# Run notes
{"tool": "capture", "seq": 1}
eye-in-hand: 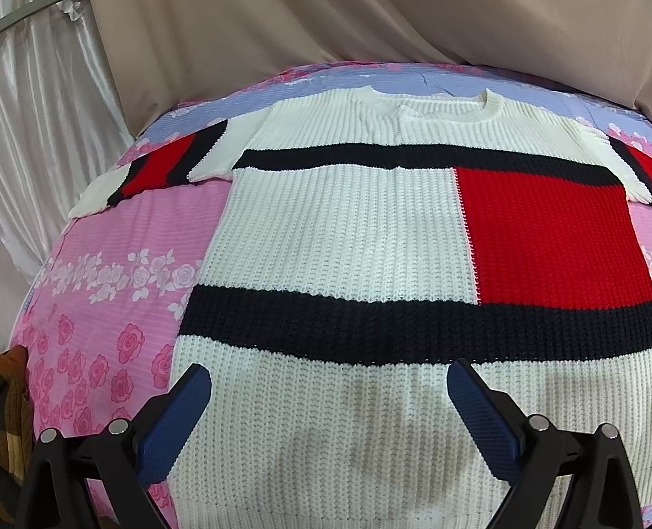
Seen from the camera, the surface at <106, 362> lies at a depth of 21 cm.
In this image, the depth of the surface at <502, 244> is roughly 21 cm.
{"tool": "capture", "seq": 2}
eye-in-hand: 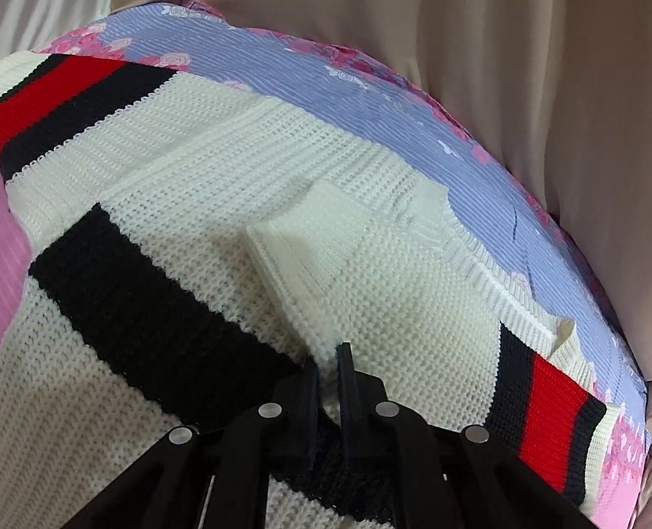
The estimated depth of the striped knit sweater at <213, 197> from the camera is 13 cm.
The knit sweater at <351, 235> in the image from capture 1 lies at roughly 24 cm from the camera.
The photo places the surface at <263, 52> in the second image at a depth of 24 cm.
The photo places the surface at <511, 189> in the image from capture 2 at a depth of 34 cm.
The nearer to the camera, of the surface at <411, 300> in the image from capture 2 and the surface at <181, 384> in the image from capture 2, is the surface at <181, 384> in the image from capture 2.
